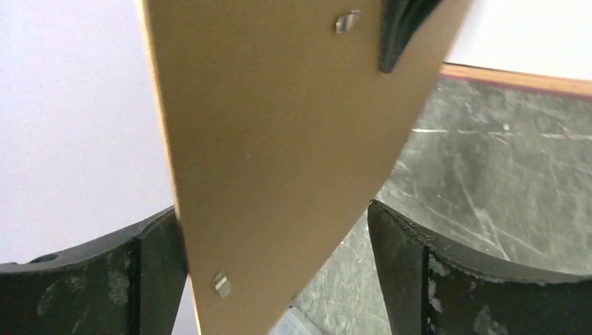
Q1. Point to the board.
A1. (279,139)

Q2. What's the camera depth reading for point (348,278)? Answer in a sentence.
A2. It's 54.8 centimetres away.

